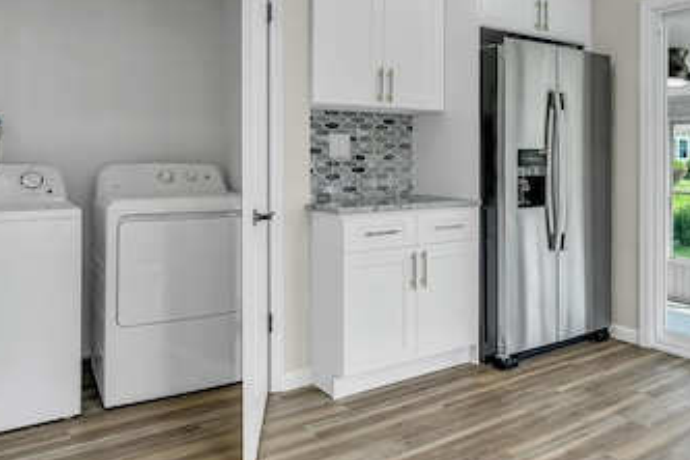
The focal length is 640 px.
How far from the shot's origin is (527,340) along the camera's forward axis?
357cm

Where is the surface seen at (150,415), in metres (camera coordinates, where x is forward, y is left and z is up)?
(3.20, 0.84, -0.81)

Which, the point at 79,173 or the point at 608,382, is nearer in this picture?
the point at 608,382

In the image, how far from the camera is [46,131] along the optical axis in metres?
3.82

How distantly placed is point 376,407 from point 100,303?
145 centimetres

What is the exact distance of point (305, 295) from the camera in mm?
3437

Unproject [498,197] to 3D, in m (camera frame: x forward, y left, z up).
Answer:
(3.44, -0.85, 0.18)

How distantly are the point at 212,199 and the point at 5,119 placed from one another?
4.18 ft

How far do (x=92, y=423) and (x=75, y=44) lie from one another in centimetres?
205

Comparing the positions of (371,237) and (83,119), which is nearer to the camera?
(371,237)

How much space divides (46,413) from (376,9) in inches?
95.6

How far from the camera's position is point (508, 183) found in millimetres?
3419

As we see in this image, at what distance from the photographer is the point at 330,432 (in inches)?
113

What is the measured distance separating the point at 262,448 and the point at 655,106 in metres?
2.79

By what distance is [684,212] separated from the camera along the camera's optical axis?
375 centimetres

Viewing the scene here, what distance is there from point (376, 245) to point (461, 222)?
55 cm

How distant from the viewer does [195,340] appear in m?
3.43

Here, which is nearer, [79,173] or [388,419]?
[388,419]

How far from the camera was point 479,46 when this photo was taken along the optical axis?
3.45m

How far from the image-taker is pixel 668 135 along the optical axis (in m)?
3.62

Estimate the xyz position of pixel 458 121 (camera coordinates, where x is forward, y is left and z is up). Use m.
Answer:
(3.60, -0.66, 0.63)
